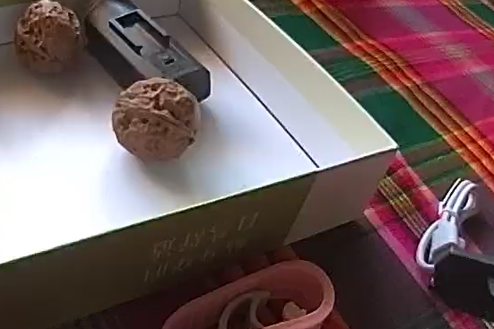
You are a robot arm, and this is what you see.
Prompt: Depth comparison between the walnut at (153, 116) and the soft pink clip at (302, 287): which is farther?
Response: the walnut

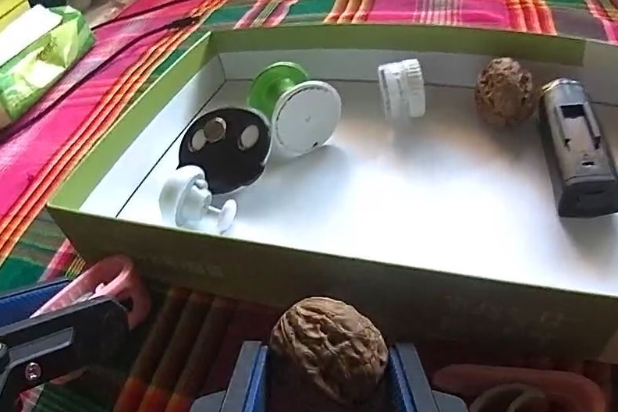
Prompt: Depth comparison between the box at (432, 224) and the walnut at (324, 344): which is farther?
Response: the box

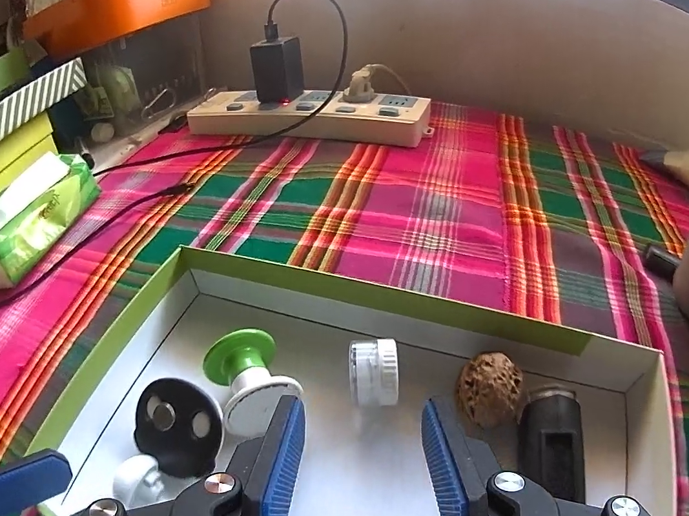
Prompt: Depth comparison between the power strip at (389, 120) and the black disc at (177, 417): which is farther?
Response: the power strip

